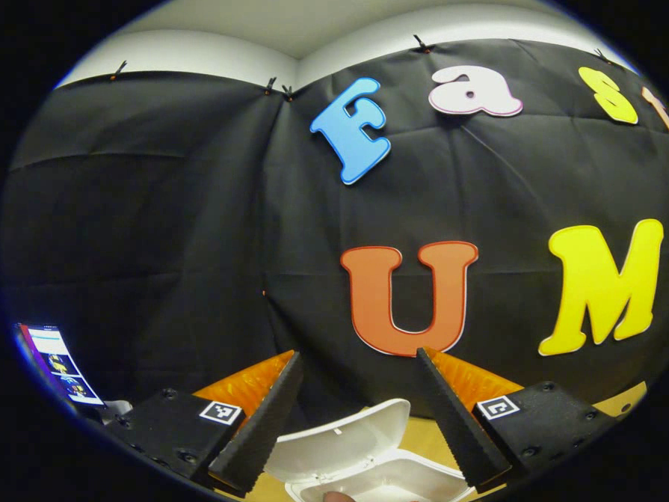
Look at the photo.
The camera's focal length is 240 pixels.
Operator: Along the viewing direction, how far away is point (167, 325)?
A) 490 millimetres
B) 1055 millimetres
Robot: A
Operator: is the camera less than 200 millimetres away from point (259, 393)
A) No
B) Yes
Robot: B
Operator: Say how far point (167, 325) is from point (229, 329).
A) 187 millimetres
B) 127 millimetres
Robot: A
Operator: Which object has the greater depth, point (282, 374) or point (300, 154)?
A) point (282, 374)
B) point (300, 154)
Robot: B
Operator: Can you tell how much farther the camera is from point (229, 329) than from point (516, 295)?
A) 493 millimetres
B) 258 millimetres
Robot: B
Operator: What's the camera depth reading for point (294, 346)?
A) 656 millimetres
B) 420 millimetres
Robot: A
